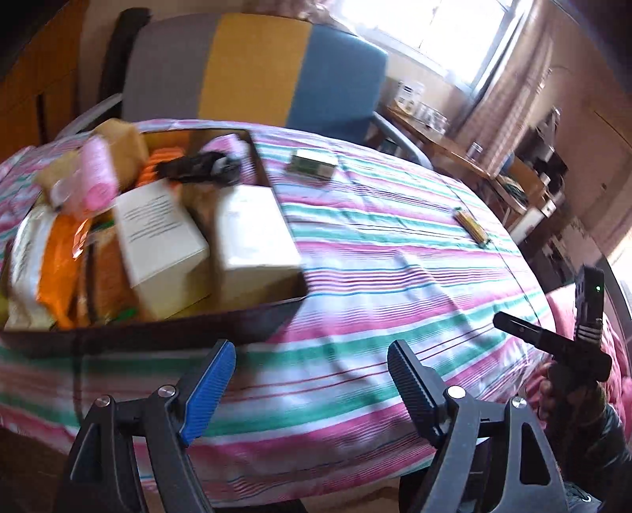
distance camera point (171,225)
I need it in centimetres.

13.5 cm from the camera.

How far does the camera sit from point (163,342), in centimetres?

Around 13.0 cm.

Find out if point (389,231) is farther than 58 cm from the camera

no

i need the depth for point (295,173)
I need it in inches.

Point (295,173) sits about 13.2 in away.

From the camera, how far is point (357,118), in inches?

Estimated at 34.4 in.

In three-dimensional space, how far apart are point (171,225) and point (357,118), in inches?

Just about 40.2 in.

